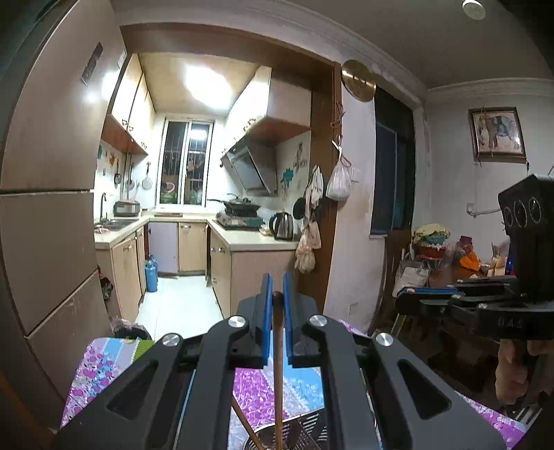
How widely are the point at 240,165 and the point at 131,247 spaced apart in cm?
148.3

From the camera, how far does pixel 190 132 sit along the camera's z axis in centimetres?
283.2

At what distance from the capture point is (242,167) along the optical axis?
2.309 meters

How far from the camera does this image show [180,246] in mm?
2516

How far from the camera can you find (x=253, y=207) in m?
1.989

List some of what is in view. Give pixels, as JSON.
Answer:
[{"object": "chopstick", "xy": [278, 381]}]

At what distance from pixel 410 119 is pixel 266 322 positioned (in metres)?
2.486

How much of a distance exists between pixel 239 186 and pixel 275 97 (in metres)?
1.830

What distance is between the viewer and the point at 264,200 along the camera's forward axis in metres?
2.310

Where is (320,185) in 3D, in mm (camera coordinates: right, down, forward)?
(265, -271, 1282)

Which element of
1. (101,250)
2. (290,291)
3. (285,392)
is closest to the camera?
(290,291)

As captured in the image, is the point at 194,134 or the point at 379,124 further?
the point at 194,134

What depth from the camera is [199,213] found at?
2902 millimetres

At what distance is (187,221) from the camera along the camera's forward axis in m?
2.529

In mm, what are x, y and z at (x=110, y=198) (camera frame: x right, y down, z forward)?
(-2047, -373, 1979)

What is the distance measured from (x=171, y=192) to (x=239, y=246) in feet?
7.075

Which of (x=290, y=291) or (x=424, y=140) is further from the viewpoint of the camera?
(x=424, y=140)

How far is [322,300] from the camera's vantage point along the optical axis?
4.478ft
